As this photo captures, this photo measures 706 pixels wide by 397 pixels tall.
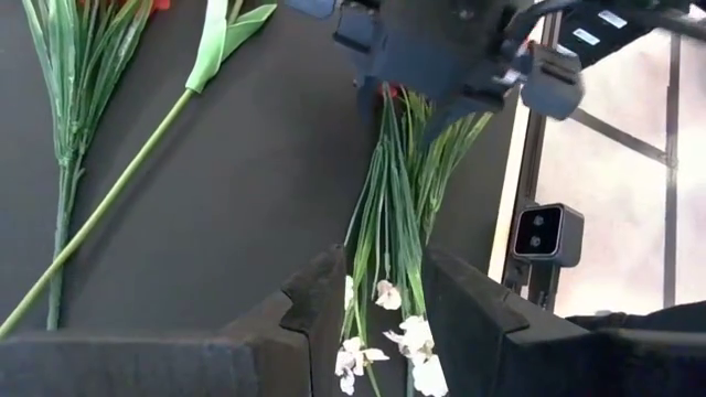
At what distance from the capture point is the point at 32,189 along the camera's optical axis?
0.22m

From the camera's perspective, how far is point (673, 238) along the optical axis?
65.41 inches

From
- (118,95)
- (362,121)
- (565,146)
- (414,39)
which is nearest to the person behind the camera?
(414,39)

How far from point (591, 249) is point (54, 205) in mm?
1746

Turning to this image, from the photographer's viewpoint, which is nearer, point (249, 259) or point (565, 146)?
point (249, 259)

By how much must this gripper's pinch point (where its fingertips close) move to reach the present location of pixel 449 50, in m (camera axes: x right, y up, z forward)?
(0.031, 0.085, 0.045)

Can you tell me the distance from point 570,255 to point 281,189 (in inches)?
9.11

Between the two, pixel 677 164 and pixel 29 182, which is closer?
pixel 29 182

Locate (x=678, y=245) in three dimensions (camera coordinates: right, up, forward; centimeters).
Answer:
(152.6, -20.6, 166.7)

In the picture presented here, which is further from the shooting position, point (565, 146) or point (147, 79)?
point (565, 146)

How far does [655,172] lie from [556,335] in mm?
2187

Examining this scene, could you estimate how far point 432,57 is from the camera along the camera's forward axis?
0.16 metres

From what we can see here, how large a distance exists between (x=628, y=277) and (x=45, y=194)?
1922 millimetres

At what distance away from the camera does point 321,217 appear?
27.5cm

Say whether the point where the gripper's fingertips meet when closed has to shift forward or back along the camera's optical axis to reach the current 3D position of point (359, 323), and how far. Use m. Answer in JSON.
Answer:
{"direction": "forward", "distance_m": 0.146}

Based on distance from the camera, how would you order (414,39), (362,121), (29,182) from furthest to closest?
(362,121) > (29,182) > (414,39)

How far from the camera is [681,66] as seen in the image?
1.93 metres

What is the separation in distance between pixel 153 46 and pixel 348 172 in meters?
0.17

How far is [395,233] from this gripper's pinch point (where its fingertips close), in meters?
0.17

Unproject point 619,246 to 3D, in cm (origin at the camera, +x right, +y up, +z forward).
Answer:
(115.3, -19.6, 154.4)

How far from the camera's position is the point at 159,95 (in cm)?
25.6

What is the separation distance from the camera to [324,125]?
0.29 m

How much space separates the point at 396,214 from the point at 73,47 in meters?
0.24

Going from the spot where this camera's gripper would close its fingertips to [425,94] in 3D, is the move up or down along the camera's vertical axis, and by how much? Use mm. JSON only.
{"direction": "up", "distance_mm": 73}

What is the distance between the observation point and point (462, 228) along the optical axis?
313 millimetres

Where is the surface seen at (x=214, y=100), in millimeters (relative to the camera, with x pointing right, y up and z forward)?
(-106, 76, 267)

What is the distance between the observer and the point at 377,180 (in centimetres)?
28.6
